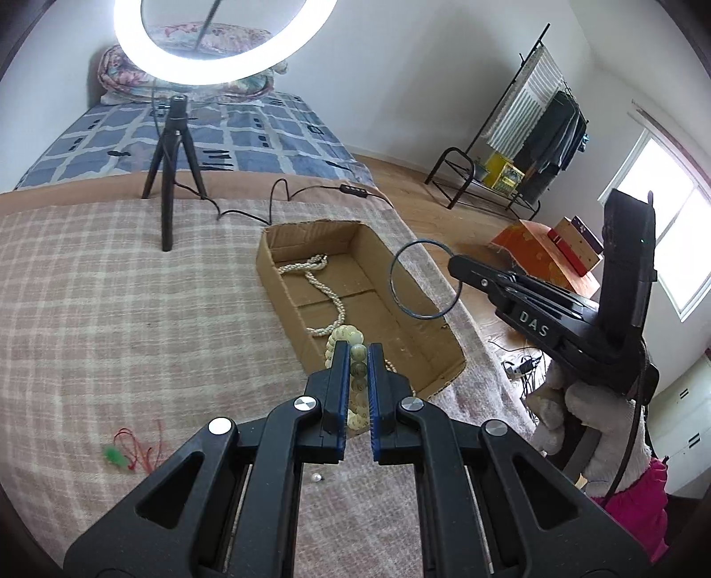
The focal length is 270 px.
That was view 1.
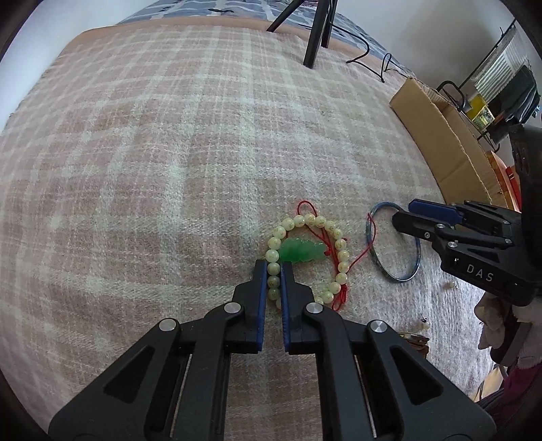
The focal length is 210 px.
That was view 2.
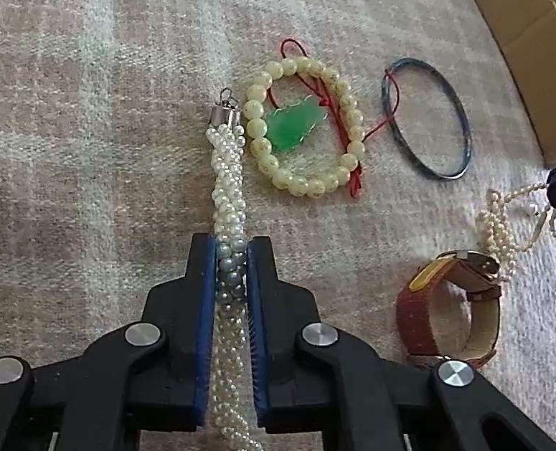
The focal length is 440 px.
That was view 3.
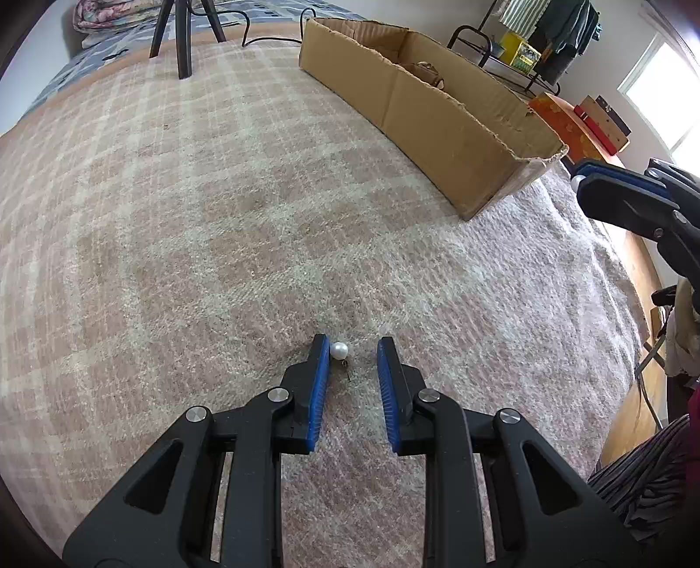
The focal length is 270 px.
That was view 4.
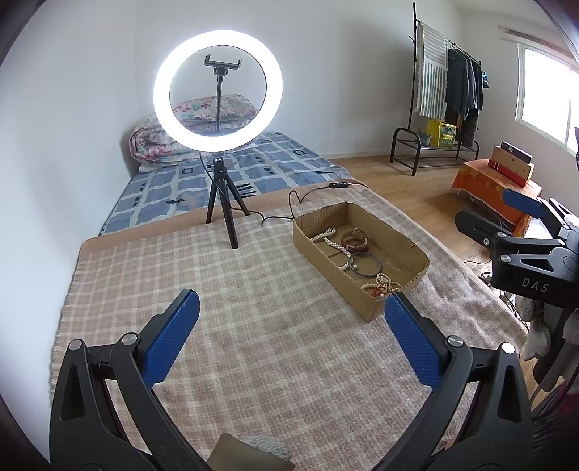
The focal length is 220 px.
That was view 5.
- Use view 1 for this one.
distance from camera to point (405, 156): 197.7 centimeters
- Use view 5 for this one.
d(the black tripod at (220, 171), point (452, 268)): 57.6 centimeters
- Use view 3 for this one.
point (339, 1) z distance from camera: 21.2 centimeters
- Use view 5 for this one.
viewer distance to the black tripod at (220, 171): 46.8 centimeters
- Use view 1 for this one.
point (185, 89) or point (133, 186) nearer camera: point (133, 186)
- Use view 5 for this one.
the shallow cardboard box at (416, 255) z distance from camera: 39.6 centimeters
